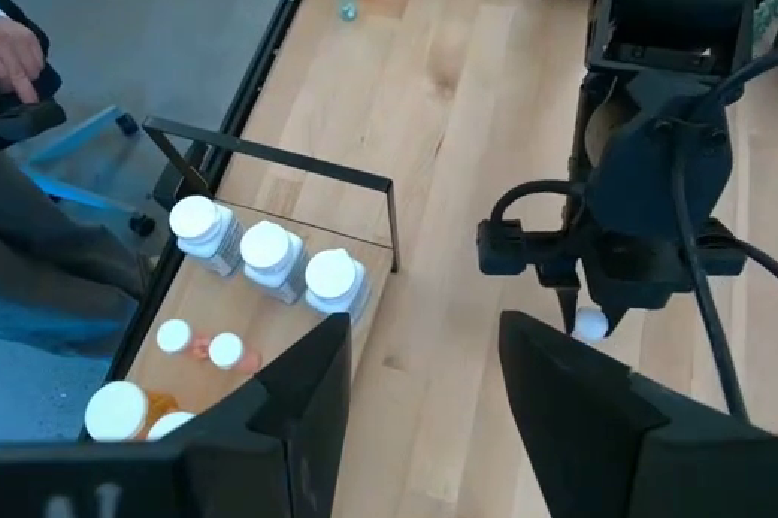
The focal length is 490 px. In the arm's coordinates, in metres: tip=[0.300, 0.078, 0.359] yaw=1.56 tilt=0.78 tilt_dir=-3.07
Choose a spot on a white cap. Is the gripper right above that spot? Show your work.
White cap: pixel (115, 411)
Going straight down, the gripper lands at: (428, 436)
Offset right in the picture: about -0.237 m
Offset up in the picture: about 0.010 m
Picture right, in the arm's axes = (cos(yaw), sin(yaw)) = (cos(1.56), sin(1.56)) = (0.011, 1.000)
Picture up, in the arm's axes = (-sin(yaw), cos(yaw)) = (-1.000, 0.011)
Move = offset right * picture right + offset up * picture up = -0.237 * (0.011, 1.000) + 0.010 * (-1.000, 0.011) = (-0.013, -0.237) m
New position = tip + move = (0.300, 0.078) + (-0.013, -0.237) = (0.287, -0.159) m
Distance to move = sqrt((-0.013)^2 + (-0.237)^2) = 0.237 m
Lined up (within 0.02 m)? 0.237 >= 0.02, so no
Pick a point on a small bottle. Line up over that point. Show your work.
Small bottle: pixel (272, 247)
Going straight down, the gripper lands at: (428, 436)
Offset right in the picture: about -0.120 m
Offset up in the picture: about 0.134 m
Picture right, in the arm's axes = (cos(yaw), sin(yaw)) = (cos(1.56), sin(1.56)) = (0.011, 1.000)
Picture up, in the arm's axes = (-sin(yaw), cos(yaw)) = (-1.000, 0.011)
Move = offset right * picture right + offset up * picture up = -0.120 * (0.011, 1.000) + 0.134 * (-1.000, 0.011) = (-0.135, -0.119) m
New position = tip + move = (0.300, 0.078) + (-0.135, -0.119) = (0.165, -0.041) m
Distance to move = sqrt((-0.135)^2 + (-0.119)^2) = 0.180 m
Lined up already (within 0.02 m)? 0.180 >= 0.02, so no
